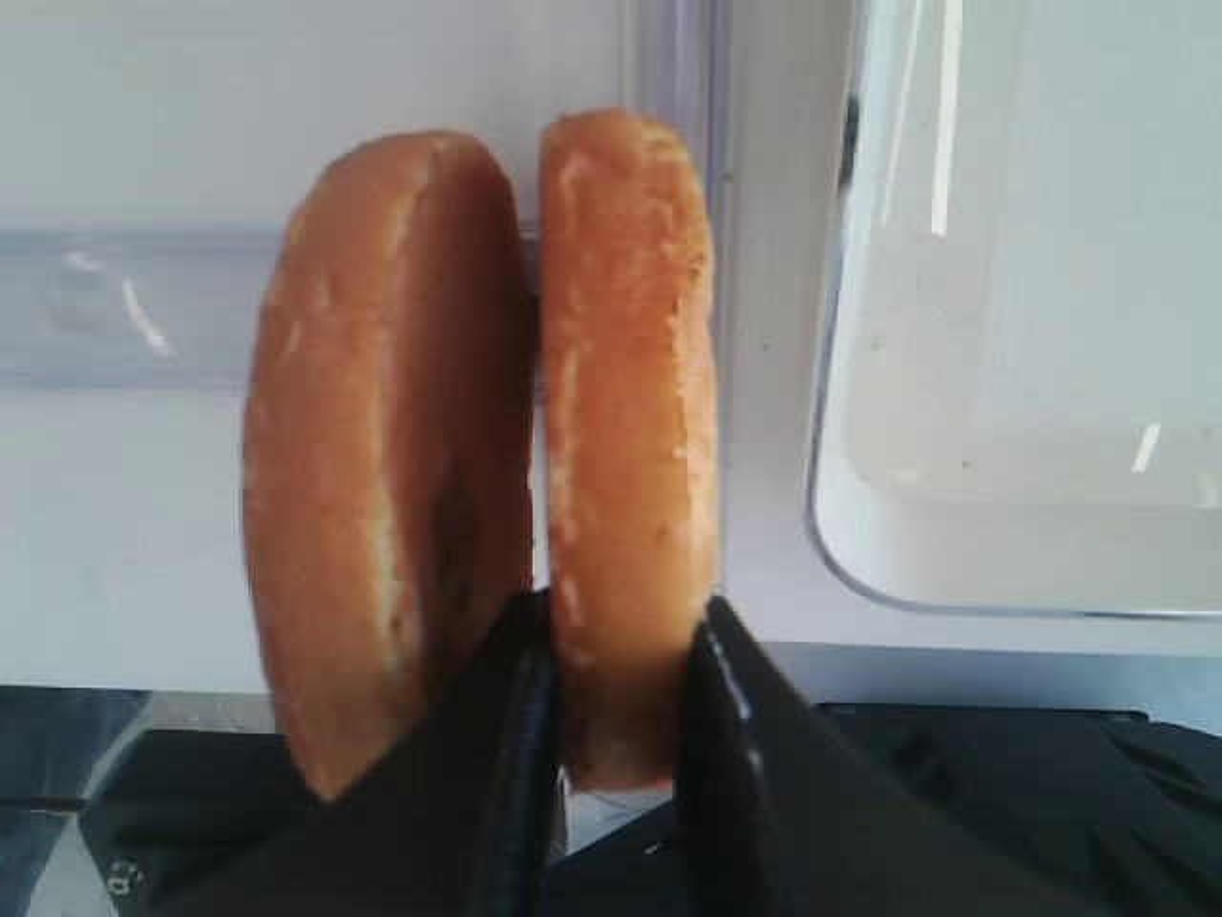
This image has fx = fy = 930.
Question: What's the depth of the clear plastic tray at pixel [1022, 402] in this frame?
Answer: About 19.2cm

